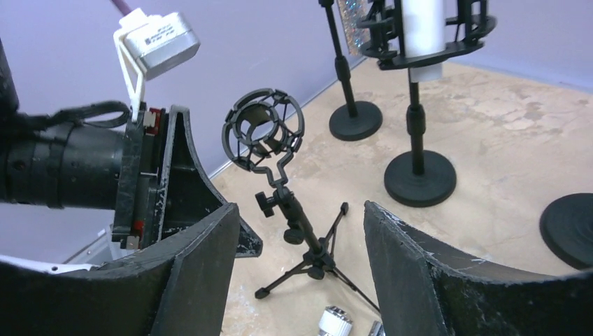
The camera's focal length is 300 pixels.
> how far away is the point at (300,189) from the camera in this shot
approximately 56.1 centimetres
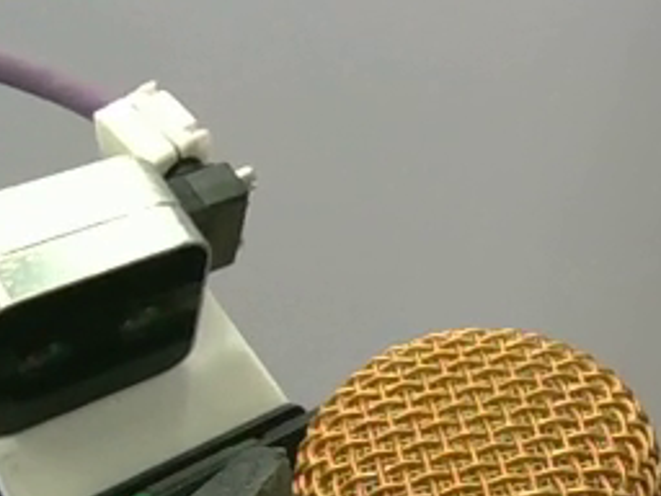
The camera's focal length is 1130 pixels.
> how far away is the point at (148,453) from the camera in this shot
approximately 22.6 centimetres
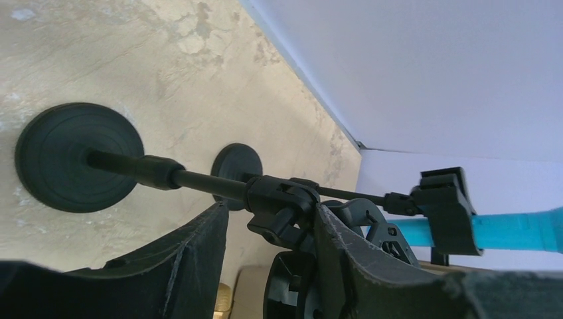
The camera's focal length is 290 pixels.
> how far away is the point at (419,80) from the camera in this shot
approximately 56.0 centimetres
